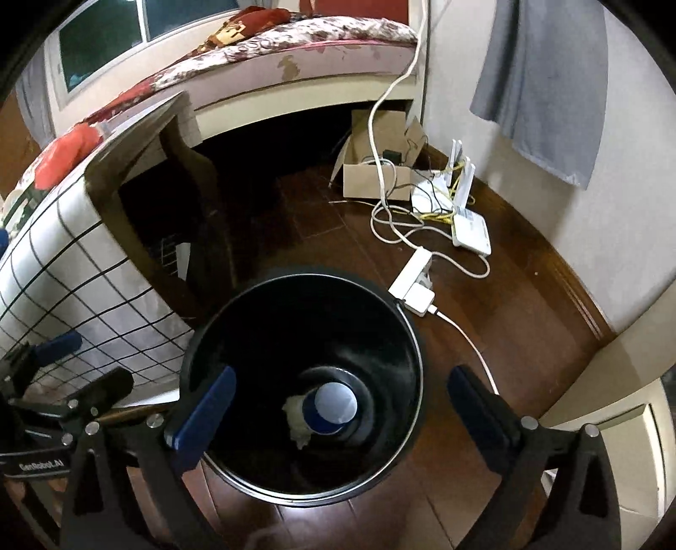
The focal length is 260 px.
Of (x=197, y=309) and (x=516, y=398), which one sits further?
(x=516, y=398)

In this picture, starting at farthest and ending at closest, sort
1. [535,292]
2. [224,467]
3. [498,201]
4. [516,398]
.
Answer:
1. [498,201]
2. [535,292]
3. [516,398]
4. [224,467]

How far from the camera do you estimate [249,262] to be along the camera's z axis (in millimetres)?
626

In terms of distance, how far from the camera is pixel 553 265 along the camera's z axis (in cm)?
50.8

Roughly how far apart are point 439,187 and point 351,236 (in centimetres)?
33.7

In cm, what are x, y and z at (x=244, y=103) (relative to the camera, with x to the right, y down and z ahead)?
(-25.9, -50.9, 53.0)

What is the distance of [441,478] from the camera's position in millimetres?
328

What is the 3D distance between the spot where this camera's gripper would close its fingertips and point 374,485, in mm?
120

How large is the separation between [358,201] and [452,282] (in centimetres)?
37.2

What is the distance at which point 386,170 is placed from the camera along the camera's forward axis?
65.5 cm

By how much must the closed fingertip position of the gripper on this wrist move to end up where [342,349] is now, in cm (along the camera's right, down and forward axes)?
(0.2, 5.2, 26.6)

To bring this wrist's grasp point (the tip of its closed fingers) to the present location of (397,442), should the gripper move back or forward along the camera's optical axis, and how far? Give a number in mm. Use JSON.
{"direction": "forward", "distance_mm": 50}

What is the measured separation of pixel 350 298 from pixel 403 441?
0.541ft

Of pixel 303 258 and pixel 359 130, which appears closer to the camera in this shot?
pixel 303 258

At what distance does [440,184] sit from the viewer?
0.727 metres

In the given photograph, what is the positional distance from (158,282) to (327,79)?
0.717 meters

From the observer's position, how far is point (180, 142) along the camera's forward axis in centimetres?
45.0

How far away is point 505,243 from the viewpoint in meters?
0.620

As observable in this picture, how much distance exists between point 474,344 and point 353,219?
447mm

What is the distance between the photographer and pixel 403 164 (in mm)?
725

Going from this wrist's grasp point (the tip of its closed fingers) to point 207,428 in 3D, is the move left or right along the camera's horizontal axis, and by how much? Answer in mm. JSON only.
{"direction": "left", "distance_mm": 50}

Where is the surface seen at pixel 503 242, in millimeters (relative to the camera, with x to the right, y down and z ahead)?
(464, -141, 624)

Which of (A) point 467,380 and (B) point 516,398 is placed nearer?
(A) point 467,380

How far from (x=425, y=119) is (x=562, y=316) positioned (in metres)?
0.799

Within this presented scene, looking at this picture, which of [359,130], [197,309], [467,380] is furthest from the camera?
[359,130]

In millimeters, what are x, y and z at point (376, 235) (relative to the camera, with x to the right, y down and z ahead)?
(94, -147, 655)

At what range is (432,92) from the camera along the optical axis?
658 mm
